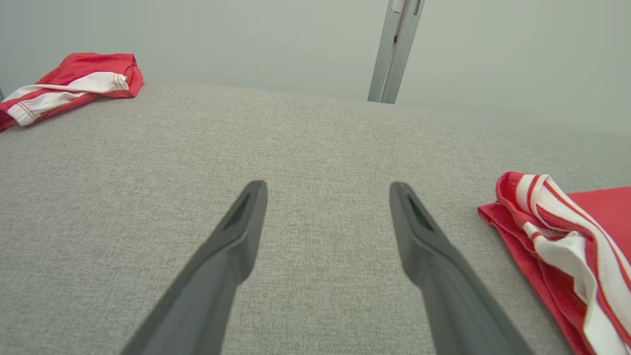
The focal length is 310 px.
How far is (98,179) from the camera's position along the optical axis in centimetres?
25.8

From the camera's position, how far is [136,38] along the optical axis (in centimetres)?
69.6

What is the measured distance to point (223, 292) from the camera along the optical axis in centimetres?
7.2

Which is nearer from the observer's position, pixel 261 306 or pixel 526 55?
pixel 261 306

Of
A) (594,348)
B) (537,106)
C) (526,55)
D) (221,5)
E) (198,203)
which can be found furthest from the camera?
(537,106)

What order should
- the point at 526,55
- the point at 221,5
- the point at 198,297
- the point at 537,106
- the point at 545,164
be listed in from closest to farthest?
the point at 198,297 → the point at 545,164 → the point at 221,5 → the point at 526,55 → the point at 537,106

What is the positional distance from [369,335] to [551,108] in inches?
36.17

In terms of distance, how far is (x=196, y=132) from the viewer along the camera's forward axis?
330 millimetres

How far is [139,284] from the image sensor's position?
0.629 ft

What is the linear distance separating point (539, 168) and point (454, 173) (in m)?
0.12

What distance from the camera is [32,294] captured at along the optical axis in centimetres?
17.9

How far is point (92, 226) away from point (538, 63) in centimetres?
94.3

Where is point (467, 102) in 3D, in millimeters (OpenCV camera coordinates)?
(402, -199, 798)

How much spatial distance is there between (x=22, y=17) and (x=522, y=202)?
39.79 inches

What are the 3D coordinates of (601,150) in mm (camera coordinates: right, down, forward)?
(428, -40, 436)

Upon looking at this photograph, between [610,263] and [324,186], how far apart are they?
0.21 metres

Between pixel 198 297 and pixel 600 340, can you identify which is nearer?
pixel 198 297

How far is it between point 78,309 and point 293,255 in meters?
0.13

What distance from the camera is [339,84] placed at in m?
0.77

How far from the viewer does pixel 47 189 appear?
24.6 centimetres

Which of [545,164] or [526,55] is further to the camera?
[526,55]

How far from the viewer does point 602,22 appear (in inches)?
26.76

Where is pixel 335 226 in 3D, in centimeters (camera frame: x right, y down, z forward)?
(1.6, 3.9, 24.2)
